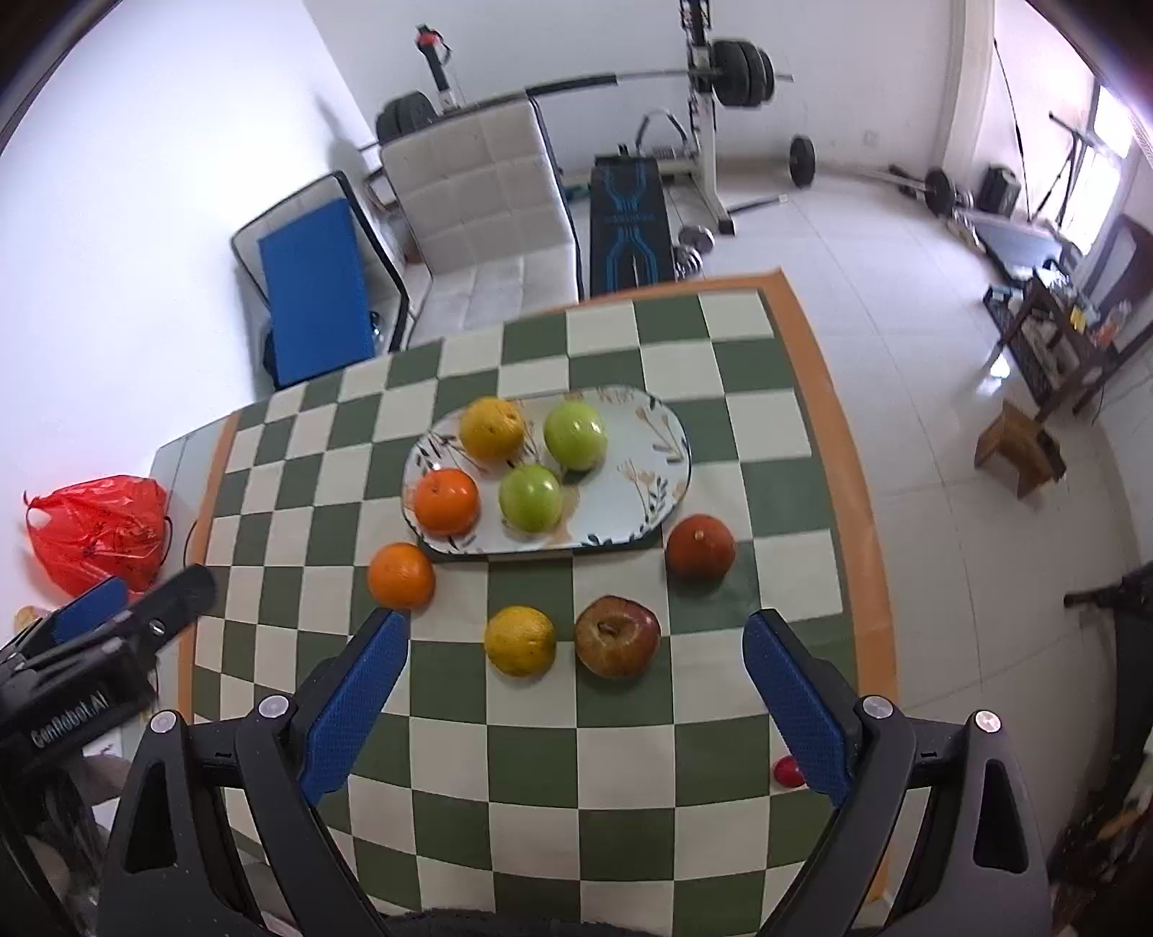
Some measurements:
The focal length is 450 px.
I'd like to know the width of the small yellow citrus @ column 518, row 636.
A. 92 millimeters
B. 155 millimeters
C. 32 millimeters
D. 54 millimeters
D
From the camera, how far is the plate?
A. 383 millimeters
B. 227 millimeters
C. 644 millimeters
D. 135 millimeters
A
How far apart, point to point, are the plate @ column 618, row 502 and the small yellow citrus @ column 518, row 636?
A. 72 millimeters
B. 37 millimeters
C. 143 millimeters
C
